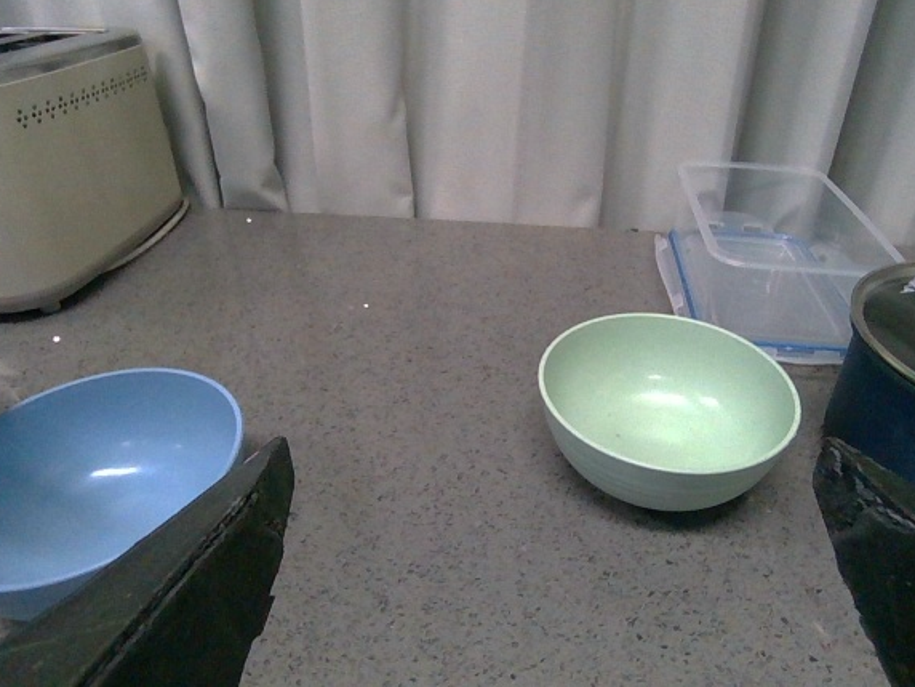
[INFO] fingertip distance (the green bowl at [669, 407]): 31.6 cm.
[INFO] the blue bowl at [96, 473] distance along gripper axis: 18.1 cm.
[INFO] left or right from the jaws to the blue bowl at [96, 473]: Left.
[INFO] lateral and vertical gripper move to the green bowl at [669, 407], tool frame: 10.4 cm right, then 18.1 cm down.
